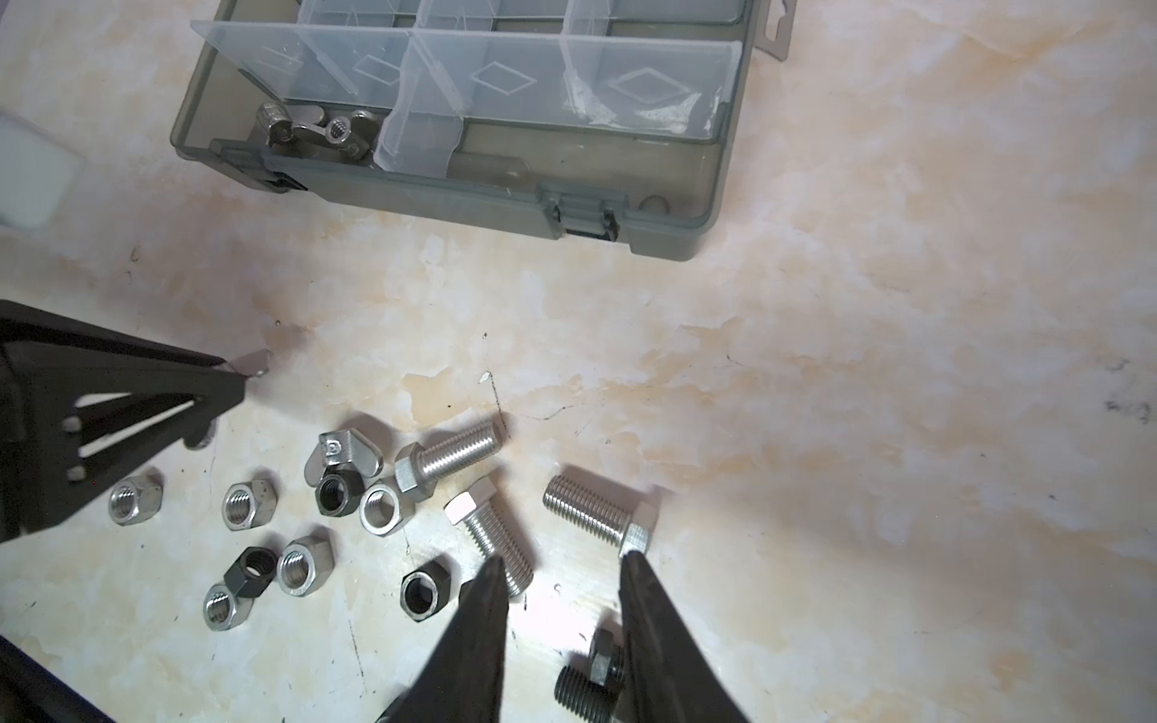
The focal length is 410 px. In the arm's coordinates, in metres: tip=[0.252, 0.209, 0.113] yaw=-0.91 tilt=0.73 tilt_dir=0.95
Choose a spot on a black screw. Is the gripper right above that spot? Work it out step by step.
Black screw: at (580, 691)
Where the gripper would land: (608, 513)
Offset right in the image ≈ -0.014 m
Offset up in the image ≈ -0.067 m
Image right, in the arm's axes = (cos(yaw), sin(yaw)) = (cos(-0.91), sin(-0.91)) = (0.614, -0.790)
Image up, in the arm's axes = (-sin(yaw), cos(yaw)) = (0.790, 0.614)
Move = offset right * image right + offset up * image up = -0.014 * (0.614, -0.790) + (-0.067) * (0.790, 0.614) = (-0.062, -0.030) m
Target = tip + move = (0.252, 0.209) + (-0.062, -0.030) = (0.190, 0.179) m
Length of the move = sqrt((-0.062)^2 + (-0.030)^2) = 0.069 m
Lined up (within 0.02 m)? 0.069 >= 0.02, so no
